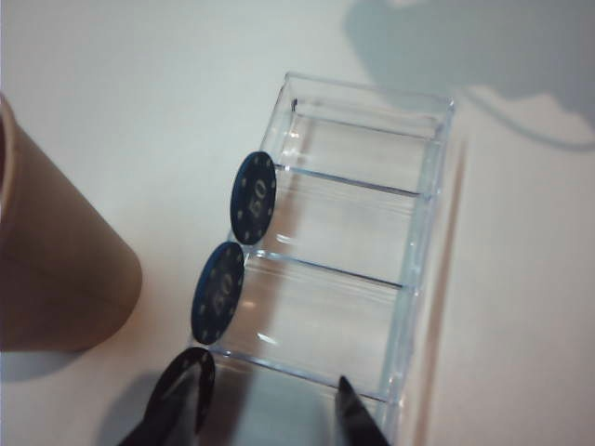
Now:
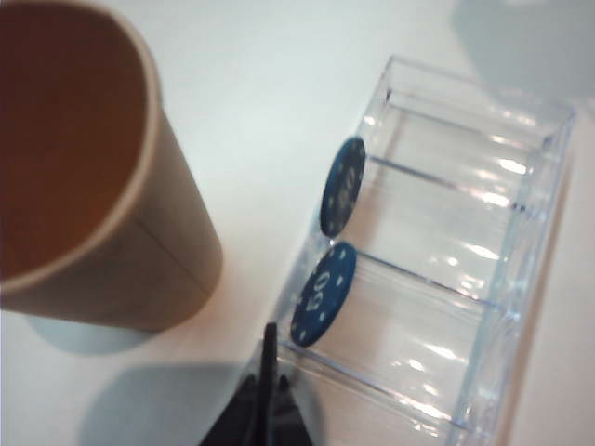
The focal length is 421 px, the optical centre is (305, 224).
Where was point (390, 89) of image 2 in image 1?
[294, 100]
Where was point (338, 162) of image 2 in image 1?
[240, 177]
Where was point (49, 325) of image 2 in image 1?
out of view
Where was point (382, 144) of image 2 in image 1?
[294, 151]
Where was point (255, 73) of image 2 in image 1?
[170, 98]
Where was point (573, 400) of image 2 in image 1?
[481, 360]
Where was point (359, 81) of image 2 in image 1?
[268, 95]
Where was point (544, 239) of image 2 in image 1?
[445, 219]
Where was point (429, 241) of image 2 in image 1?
[343, 235]
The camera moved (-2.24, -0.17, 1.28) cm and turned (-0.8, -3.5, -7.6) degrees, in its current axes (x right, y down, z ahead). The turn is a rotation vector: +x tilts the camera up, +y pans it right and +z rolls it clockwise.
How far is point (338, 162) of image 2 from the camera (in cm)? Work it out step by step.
Same point in image 1: (240, 177)
Lens distortion: small
With the camera's turn undone = (240, 177) rotated by (0.8, 3.5, 7.6) degrees = (273, 165)
Shift in x = 273 - 338 = -65 px
Pixels from centre = 273 - 305 = -32 px
Depth = (focal length × move right - pixels from centre × move ahead) / shift = (421 × (-2.24) - (-32) × 1.28) / (-65) = (-943.04 - (-40.96)) / (-65) = -902.08 / (-65) = 13.9 cm
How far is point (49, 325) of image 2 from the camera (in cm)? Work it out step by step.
Same point in image 1: out of view, so can't triangulate
Estimated depth ≈ 16.7 cm
